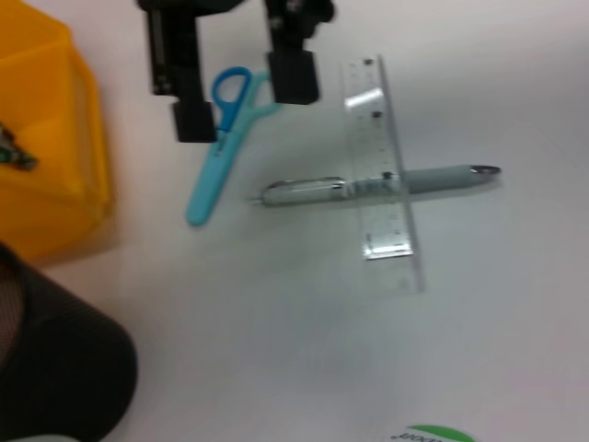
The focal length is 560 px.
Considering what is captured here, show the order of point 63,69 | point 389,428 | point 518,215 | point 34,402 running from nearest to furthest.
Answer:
1. point 34,402
2. point 389,428
3. point 518,215
4. point 63,69

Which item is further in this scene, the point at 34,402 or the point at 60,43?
the point at 60,43

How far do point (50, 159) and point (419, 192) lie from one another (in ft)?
0.842

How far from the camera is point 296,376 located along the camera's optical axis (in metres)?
0.296

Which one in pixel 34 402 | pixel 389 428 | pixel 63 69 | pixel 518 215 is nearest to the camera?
pixel 34 402

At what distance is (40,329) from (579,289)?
256 millimetres

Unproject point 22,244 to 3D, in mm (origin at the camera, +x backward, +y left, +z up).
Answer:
(-342, 160, -13)

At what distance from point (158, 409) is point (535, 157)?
0.837ft

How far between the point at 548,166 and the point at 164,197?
0.236m

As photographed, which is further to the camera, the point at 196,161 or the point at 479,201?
the point at 196,161

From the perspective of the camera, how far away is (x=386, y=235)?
0.307m

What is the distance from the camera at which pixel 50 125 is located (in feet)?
1.357

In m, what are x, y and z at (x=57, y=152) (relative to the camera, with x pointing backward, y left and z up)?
(-0.402, 0.164, 0.050)

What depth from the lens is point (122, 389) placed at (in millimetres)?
301

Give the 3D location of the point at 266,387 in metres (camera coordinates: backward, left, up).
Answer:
(-0.297, 0.011, -0.087)

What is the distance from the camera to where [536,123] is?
338mm

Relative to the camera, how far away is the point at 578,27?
364 millimetres

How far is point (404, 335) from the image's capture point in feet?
0.967

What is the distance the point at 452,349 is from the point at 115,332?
178 mm

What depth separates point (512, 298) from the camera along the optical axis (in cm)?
29.3

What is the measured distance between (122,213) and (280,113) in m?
0.124

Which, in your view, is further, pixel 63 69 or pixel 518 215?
pixel 63 69

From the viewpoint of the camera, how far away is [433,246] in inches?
12.39
